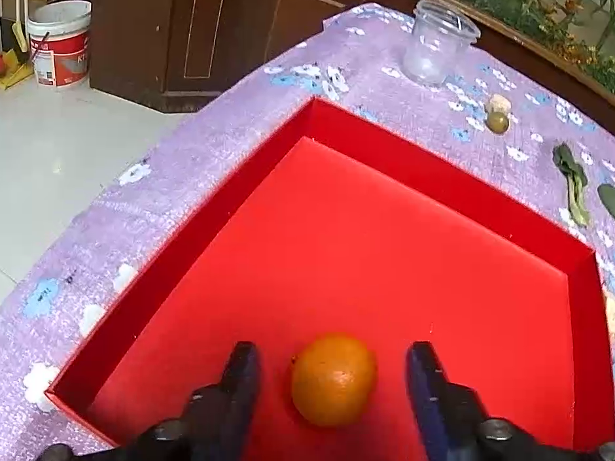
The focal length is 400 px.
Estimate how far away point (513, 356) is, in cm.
20.8
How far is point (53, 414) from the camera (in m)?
0.113
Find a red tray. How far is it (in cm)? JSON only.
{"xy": [437, 166], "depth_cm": 26.0}
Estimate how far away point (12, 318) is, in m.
0.130
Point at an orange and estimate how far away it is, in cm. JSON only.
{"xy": [333, 381], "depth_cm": 12.8}
